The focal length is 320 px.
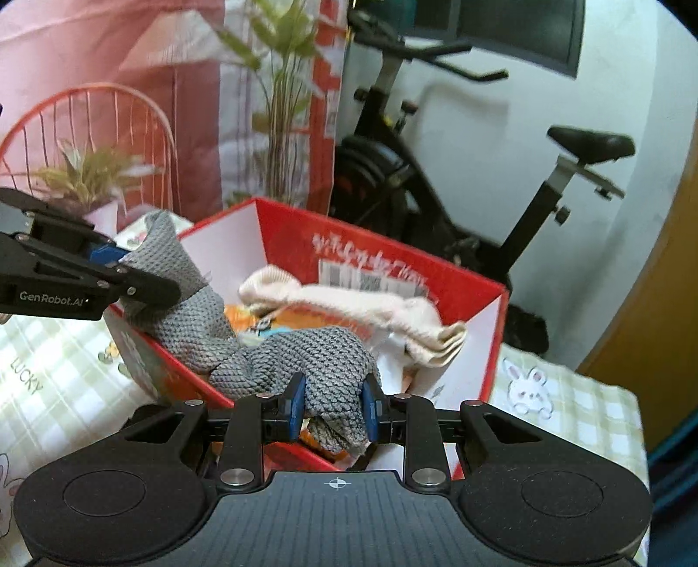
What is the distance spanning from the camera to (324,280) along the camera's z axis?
1.250 feet

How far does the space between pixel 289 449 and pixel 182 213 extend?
68.7 centimetres

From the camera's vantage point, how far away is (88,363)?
30.5 cm

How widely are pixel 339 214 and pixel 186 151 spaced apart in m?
0.64

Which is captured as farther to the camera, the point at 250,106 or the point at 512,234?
the point at 512,234

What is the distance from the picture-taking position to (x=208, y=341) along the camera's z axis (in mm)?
194

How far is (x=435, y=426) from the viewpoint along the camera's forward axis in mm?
76

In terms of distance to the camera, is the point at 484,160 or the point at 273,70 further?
the point at 484,160

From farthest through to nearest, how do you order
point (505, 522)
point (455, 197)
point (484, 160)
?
point (455, 197) > point (484, 160) > point (505, 522)

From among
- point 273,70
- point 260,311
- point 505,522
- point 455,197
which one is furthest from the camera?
point 455,197

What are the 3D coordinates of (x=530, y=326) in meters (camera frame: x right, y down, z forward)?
(0.728, 0.075, 1.051)

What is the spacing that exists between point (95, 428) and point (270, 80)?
773mm

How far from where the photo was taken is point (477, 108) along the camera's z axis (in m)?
0.90

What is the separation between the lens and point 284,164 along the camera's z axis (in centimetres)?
81.9

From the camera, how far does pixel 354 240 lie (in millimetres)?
335

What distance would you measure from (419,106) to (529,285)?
796mm

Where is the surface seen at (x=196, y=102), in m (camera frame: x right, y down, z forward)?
(-0.286, -0.423, 0.538)

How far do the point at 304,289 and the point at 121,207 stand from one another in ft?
1.56

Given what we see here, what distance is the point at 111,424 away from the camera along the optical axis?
0.843ft

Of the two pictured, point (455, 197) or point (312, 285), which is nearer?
point (312, 285)

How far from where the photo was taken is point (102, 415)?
0.26 meters

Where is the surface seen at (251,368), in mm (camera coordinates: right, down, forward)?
(-43, 32, 162)

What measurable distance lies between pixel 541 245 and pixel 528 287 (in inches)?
7.05
